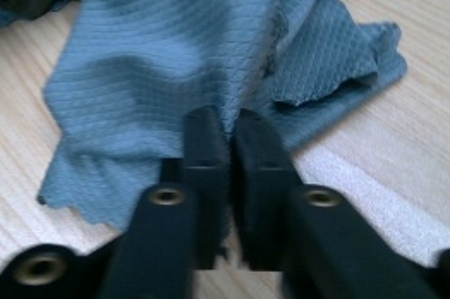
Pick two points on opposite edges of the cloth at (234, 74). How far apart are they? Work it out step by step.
Actual size ≈ 12.0 cm
Opposite edges: (52, 74), (401, 74)
Apparent size = 401 - 52 = 349 px
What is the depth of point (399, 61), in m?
0.134
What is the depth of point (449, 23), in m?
0.143
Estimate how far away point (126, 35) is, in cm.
12.3
